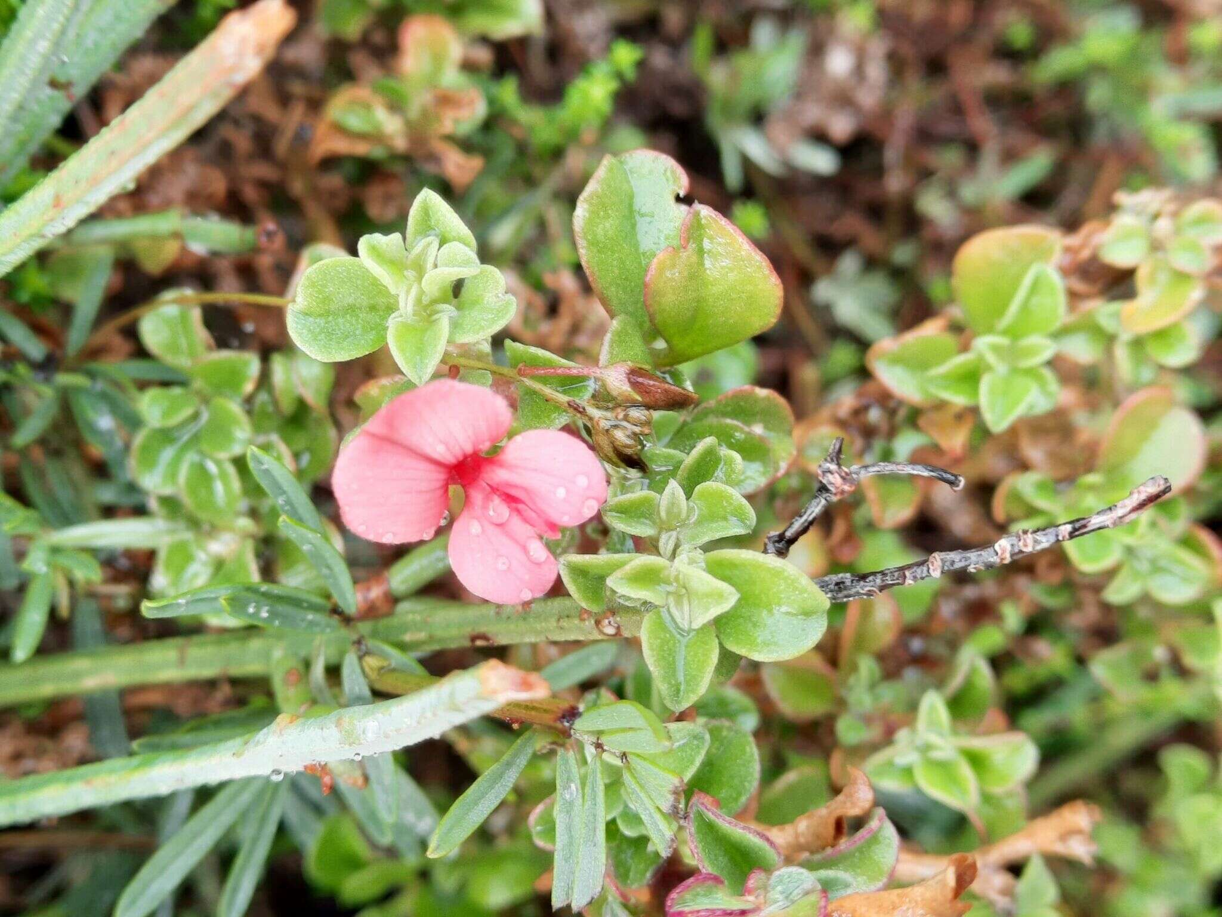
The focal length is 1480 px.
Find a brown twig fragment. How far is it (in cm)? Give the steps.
Location: (993, 551)
Opposite edges: (824, 592), (1168, 493)
Apparent size = √((1168 - 824)² + (592 - 493)²) = 358 px
Physical size ≈ 2.5 cm
Distance = focal length × physical size / apparent size = 1480 × 2.5 / 358 = 10.3 cm
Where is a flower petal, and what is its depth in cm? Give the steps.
Location: (413, 459)
Opposite edges: (347, 526), (483, 389)
Apparent size = √((483 - 347)² + (526 - 389)²) = 193 px
Physical size ≈ 1.2 cm
Distance = focal length × physical size / apparent size = 1480 × 1.2 / 193 = 9.2 cm
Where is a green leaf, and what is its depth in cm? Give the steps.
Location: (627, 226)
Opposite edges: (613, 361), (644, 150)
Apparent size = √((644 - 613)² + (361 - 150)²) = 213 px
Physical size ≈ 1.6 cm
Distance = focal length × physical size / apparent size = 1480 × 1.6 / 213 = 11.1 cm
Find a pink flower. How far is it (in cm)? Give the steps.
Location: (493, 487)
Opposite edges: (346, 445), (583, 521)
Apparent size = √((583 - 346)² + (521 - 445)²) = 249 px
Physical size ≈ 1.6 cm
Distance = focal length × physical size / apparent size = 1480 × 1.6 / 249 = 9.5 cm
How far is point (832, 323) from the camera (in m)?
0.173
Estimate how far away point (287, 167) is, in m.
0.147
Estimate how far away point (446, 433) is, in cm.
9.5
